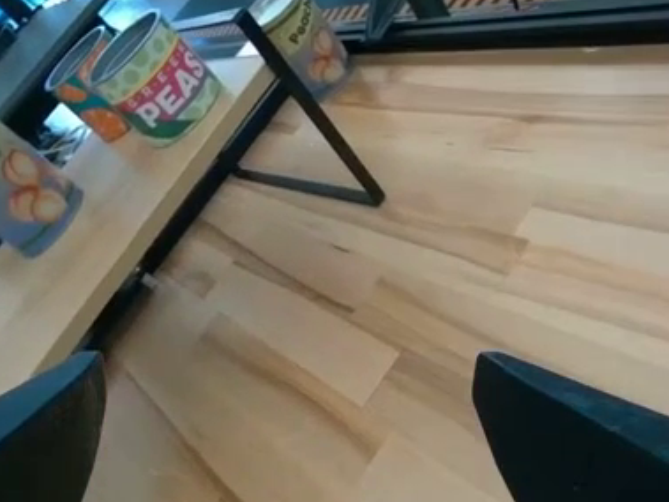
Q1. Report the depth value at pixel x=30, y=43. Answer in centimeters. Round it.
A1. ~97 centimeters

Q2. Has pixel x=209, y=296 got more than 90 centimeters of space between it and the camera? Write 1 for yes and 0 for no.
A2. 0

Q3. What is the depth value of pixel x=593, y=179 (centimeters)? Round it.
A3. ~37 centimeters

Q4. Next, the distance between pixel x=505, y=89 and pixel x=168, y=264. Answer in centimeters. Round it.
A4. ~34 centimeters

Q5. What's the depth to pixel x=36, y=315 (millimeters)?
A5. ~327 millimeters

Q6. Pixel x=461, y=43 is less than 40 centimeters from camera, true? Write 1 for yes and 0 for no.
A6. 0

